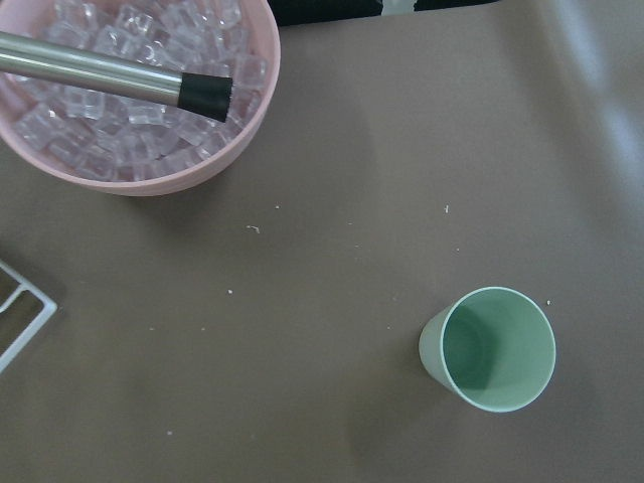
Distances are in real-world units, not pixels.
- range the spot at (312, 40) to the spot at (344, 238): 19.1 centimeters
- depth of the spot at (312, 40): 43.4 centimeters
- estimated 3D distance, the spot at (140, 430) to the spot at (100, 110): 23.6 centimeters
